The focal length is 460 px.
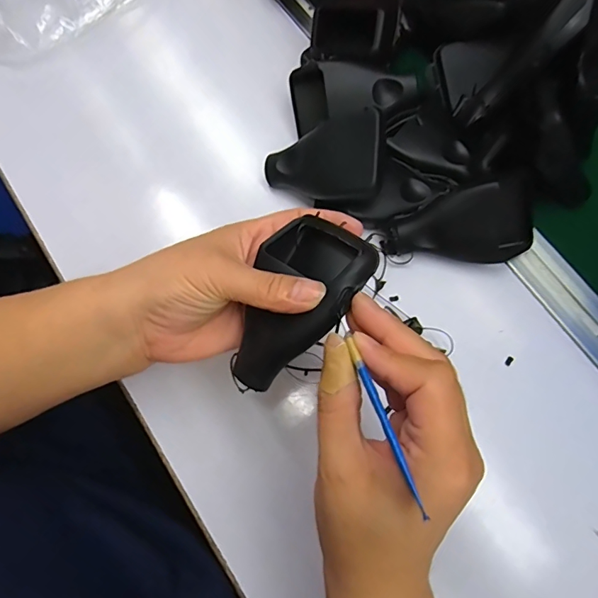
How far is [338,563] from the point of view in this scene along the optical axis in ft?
0.70

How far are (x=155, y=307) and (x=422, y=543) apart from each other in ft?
0.56

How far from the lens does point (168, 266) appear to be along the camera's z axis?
25.0cm

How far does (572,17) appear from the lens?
1.015 feet

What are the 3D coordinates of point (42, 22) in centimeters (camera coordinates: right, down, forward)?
(-23.8, -25.7, 42.5)

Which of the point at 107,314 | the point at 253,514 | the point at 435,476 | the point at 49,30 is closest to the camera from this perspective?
the point at 435,476

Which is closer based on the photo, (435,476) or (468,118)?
(435,476)

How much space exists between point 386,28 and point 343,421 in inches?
12.12

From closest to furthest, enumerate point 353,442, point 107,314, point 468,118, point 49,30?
1. point 353,442
2. point 107,314
3. point 468,118
4. point 49,30

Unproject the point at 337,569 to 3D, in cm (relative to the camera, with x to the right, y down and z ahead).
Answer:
(1.8, 12.7, 21.5)

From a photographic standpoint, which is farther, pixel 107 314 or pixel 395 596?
pixel 107 314

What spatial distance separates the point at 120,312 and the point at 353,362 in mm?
132

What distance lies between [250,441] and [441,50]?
352 millimetres

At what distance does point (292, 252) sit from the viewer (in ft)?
0.94

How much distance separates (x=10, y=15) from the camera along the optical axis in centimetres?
43.0

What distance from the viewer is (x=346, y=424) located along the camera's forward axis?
0.21 metres

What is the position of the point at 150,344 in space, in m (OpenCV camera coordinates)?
(-0.085, 0.026, 0.261)

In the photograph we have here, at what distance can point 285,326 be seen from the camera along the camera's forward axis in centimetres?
25.0

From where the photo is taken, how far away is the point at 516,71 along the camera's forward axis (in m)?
0.34

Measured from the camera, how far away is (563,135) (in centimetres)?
31.4

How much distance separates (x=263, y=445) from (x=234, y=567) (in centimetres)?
8.0

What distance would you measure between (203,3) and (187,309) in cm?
41.8

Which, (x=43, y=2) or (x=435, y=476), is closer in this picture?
(x=435, y=476)
